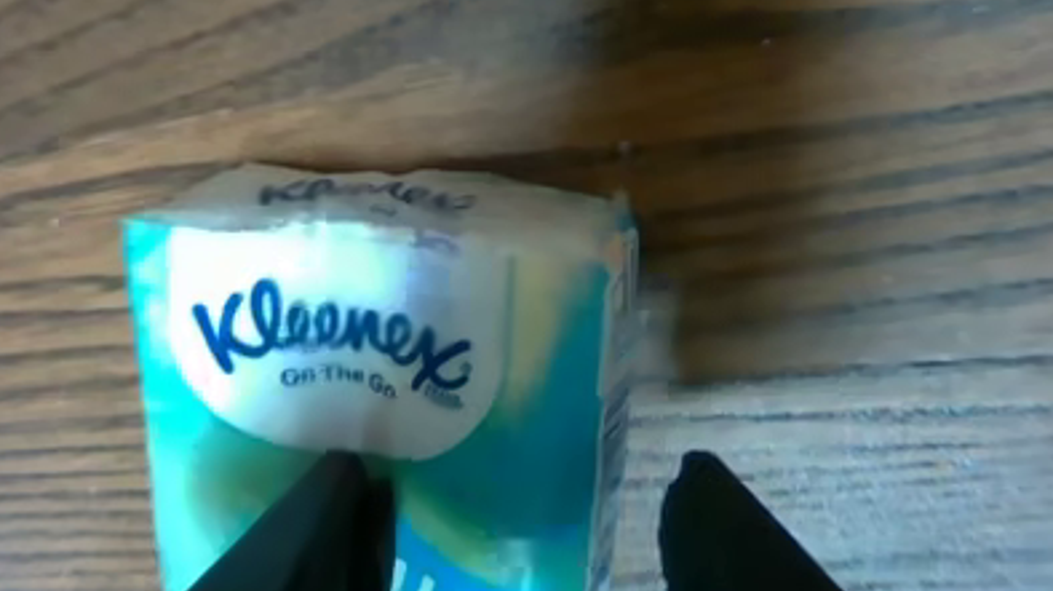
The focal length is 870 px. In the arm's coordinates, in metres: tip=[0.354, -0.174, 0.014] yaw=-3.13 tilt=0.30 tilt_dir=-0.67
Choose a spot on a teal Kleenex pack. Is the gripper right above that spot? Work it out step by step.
Teal Kleenex pack: at (378, 391)
Where the gripper would land: (490, 502)
Offset right in the image ~ -0.010 m
Offset up in the image ~ 0.015 m
Image right, in the arm's axes = (cos(yaw), sin(yaw)) = (cos(-3.13), sin(-3.13)) = (-1.000, -0.012)
Image up, in the arm's axes = (-sin(yaw), cos(yaw)) = (0.012, -1.000)
Move = offset right * image right + offset up * image up = -0.010 * (-1.000, -0.012) + 0.015 * (0.012, -1.000) = (0.010, -0.015) m
Target = tip + move = (0.354, -0.174) + (0.010, -0.015) = (0.364, -0.189) m
Distance to move = sqrt(0.010**2 + (-0.015)**2) = 0.018 m
Lined up (within 0.02 m)? 0.018 < 0.02, so yes
